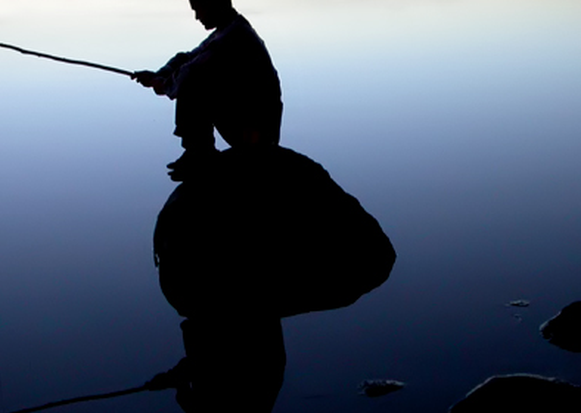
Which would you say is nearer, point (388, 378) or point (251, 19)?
point (388, 378)

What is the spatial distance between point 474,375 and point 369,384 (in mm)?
607

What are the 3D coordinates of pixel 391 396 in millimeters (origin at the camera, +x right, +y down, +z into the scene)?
(555, 1039, 4660)

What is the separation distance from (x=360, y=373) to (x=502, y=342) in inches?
37.4

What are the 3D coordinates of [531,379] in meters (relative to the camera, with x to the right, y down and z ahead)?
(1.31, 0.94, 4.59)

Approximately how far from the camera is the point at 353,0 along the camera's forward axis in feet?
83.2

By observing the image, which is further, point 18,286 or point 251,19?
point 251,19

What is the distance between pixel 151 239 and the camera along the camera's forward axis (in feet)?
22.9

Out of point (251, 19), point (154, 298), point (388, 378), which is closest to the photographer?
point (388, 378)

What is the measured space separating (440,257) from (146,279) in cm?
227

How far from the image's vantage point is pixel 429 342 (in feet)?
17.3

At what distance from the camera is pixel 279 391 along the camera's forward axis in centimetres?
476

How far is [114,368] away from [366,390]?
4.90ft

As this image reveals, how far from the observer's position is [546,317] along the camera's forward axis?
5519 millimetres

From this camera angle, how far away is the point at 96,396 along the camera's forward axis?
4718mm

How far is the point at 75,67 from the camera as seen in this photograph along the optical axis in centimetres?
1578

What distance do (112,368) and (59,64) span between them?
11.9 metres

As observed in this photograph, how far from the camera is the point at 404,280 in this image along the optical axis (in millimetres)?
6168

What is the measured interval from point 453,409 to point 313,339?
3.67ft

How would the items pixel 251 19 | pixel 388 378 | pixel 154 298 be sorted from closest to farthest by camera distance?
pixel 388 378 → pixel 154 298 → pixel 251 19

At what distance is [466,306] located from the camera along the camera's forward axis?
5754 mm

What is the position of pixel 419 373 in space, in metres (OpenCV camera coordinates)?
(0.74, 0.96, 4.87)
